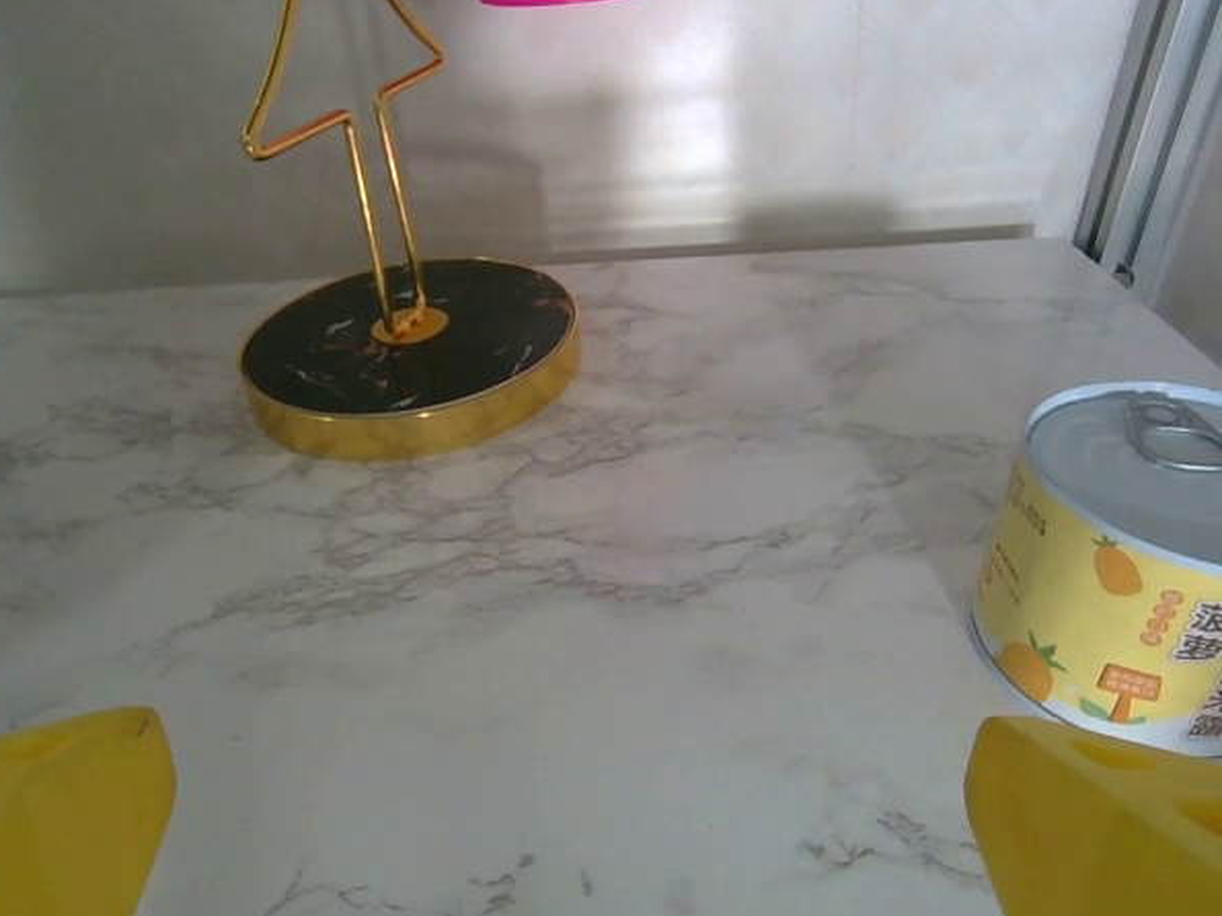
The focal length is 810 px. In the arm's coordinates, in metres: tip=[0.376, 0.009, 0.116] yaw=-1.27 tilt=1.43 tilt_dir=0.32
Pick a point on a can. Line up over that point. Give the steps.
Can: pixel (1095, 613)
Where the gripper would land: below the picture
Gap right in the picture ≈ 0.116 m
Gap up in the picture ≈ 0.076 m
Picture right, in the arm's axes = (cos(yaw), sin(yaw)) = (cos(-1.27), sin(-1.27)) = (0.296, -0.955)
Picture up, in the arm's axes = (-sin(yaw), cos(yaw)) = (0.955, 0.296)
Move = gap right · picture right + gap up · picture up = 0.116 · (0.296, -0.955) + 0.076 · (0.955, 0.296) = (0.107, -0.088) m
New position = tip + move = (0.376, 0.009) + (0.107, -0.088) = (0.483, -0.079) m
Length of the move = √(0.107² + (-0.088)²) = 0.139 m
Lined up already (within 0.02 m)? 0.139 ≥ 0.02, so no
